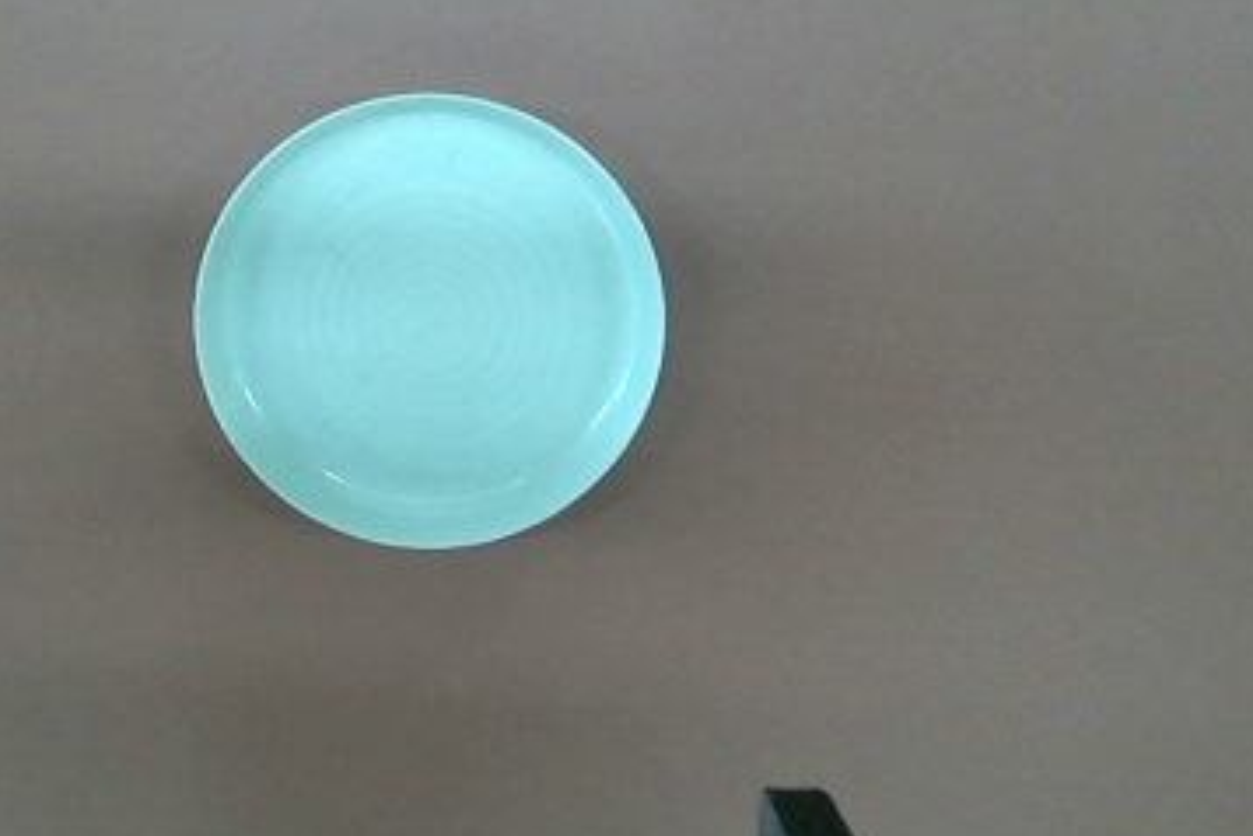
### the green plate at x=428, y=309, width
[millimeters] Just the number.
183

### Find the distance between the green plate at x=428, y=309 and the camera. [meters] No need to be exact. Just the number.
0.54

